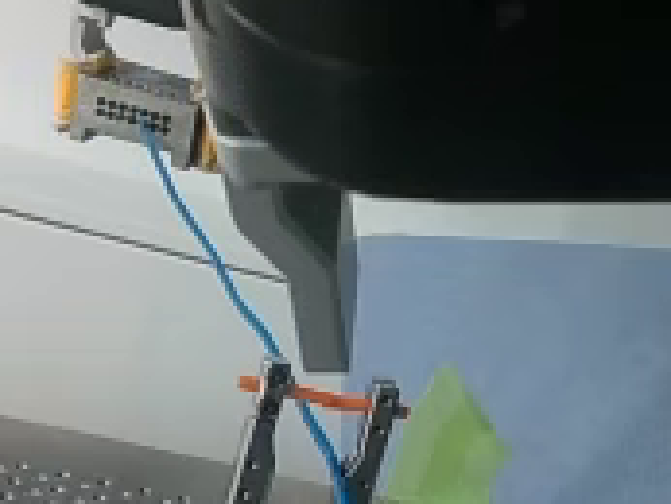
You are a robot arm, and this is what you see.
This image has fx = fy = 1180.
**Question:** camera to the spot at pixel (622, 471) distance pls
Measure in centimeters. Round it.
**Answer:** 88 cm

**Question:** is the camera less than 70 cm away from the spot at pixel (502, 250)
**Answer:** no

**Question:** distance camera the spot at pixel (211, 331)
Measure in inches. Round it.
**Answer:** 44 in

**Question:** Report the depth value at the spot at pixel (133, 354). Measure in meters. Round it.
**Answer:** 1.11 m

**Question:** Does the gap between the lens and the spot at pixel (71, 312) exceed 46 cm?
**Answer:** yes

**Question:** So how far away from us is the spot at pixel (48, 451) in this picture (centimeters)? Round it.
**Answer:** 62 cm

